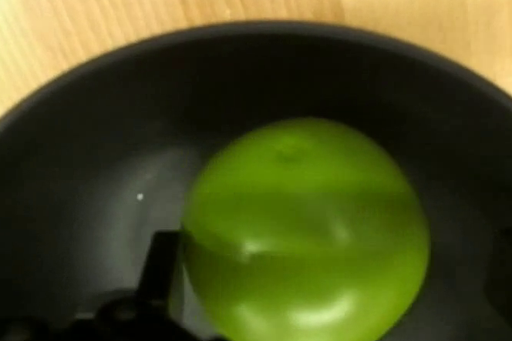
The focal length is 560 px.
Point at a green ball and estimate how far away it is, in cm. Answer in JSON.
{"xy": [309, 242], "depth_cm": 14.2}
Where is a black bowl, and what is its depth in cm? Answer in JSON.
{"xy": [69, 184], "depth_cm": 16.6}
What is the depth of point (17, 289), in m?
0.17
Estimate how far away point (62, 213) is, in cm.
17.1
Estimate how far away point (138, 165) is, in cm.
17.6
